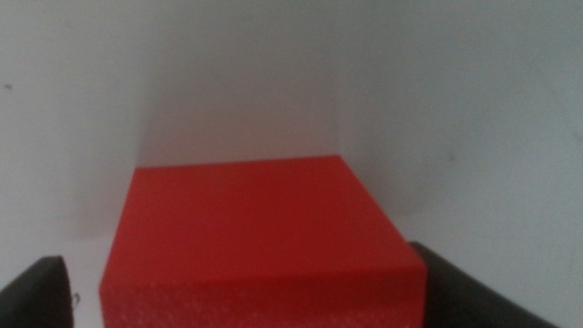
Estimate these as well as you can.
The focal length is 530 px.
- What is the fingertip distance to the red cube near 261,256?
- 0.027 meters.
